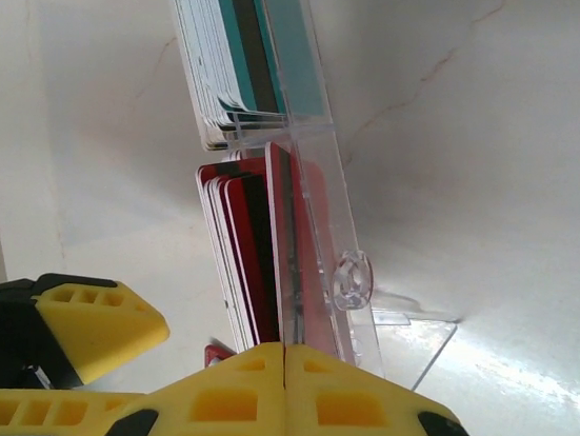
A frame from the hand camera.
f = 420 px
Find the distance between the spot at pixel x=575, y=82 and the camera.
Answer:
15.2 centimeters.
I want the one farther from the camera, the spot at pixel x=210, y=245 or the spot at pixel x=16, y=423.
Answer:
The spot at pixel x=210, y=245.
Out of the spot at pixel x=13, y=28 and the spot at pixel x=150, y=403, which one is the farther away?
Answer:
The spot at pixel x=13, y=28.
For the spot at pixel x=412, y=114 and the spot at pixel x=58, y=6, which is farther from the camera?
Answer:
The spot at pixel x=58, y=6.
Please compute the straight-line distance between the spot at pixel x=210, y=245 and the spot at pixel x=575, y=82.
Answer:
22.8 centimeters.
